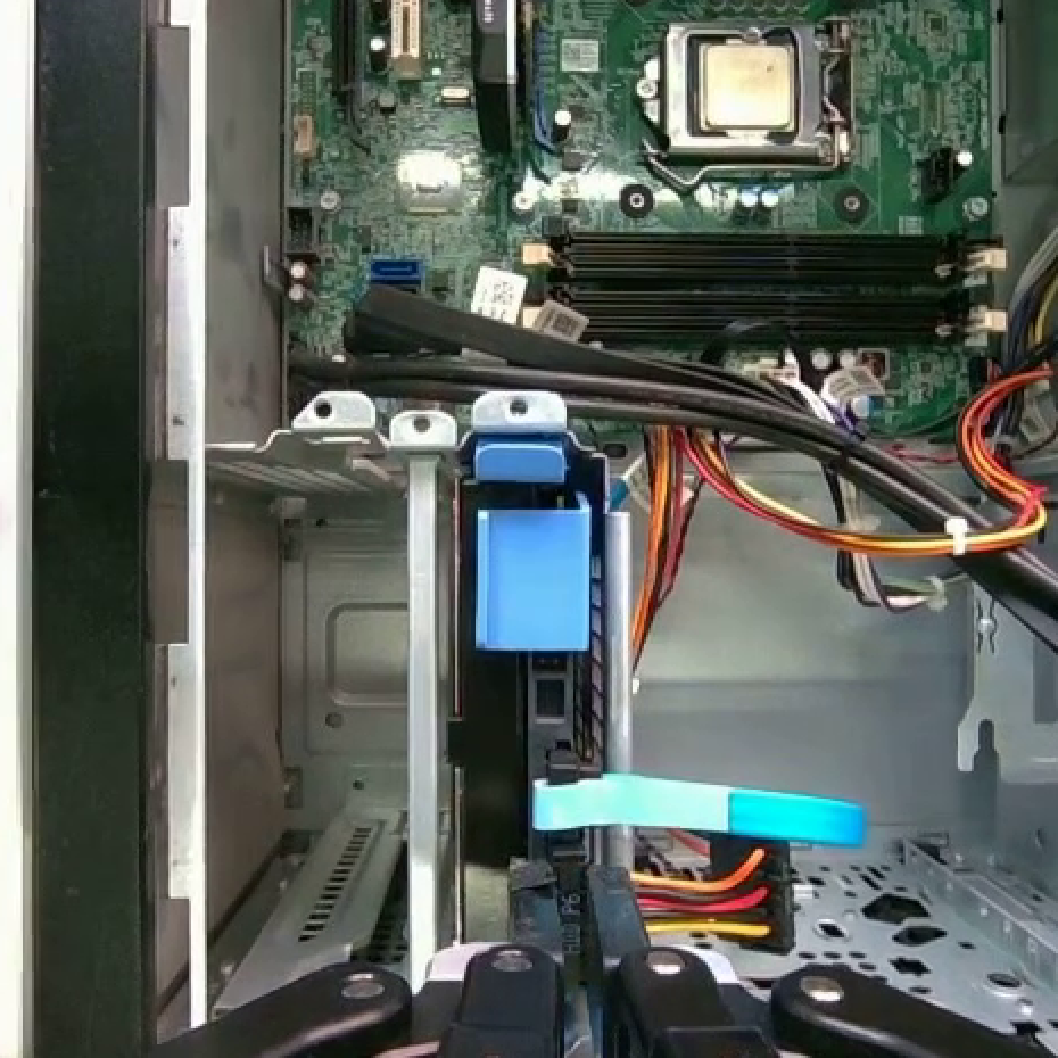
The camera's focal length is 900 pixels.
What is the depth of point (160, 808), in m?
0.154
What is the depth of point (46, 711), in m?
0.149
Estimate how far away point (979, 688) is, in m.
0.268
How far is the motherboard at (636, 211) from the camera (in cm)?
31.0
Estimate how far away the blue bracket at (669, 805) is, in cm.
17.5
